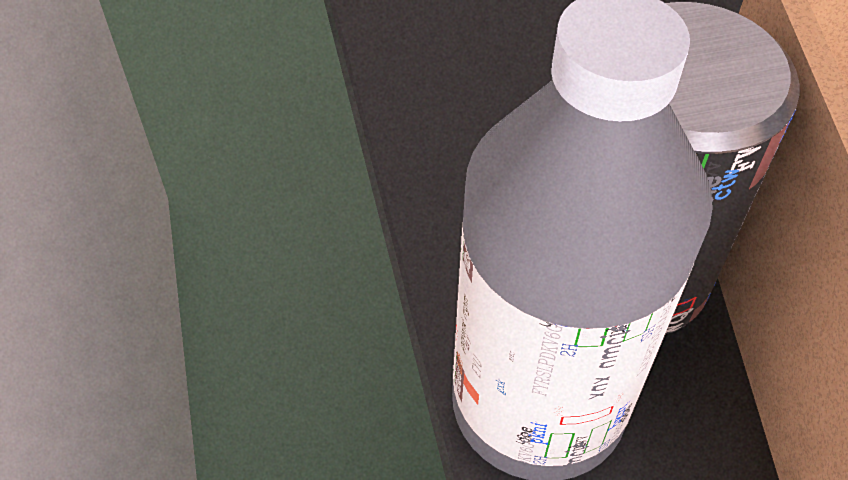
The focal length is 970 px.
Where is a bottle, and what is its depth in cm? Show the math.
Position in the image: (577, 244)
Edge pixels: (462, 231), (700, 246)
Apparent size = sqrt((700 - 462)^2 + (246 - 231)^2) = 238 px
Real size: about 6.5 cm
Depth = focal length * real size / apparent size = 970 * 6.5 / 238 = 26.5 cm
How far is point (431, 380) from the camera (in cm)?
38.1
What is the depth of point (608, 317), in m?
0.26
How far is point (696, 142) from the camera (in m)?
0.29
